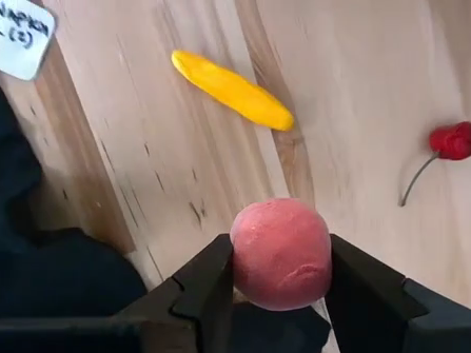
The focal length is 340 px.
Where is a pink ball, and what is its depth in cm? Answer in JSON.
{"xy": [281, 241], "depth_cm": 9.4}
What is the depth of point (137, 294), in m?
0.186
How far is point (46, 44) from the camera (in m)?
0.165
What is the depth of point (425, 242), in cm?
19.7
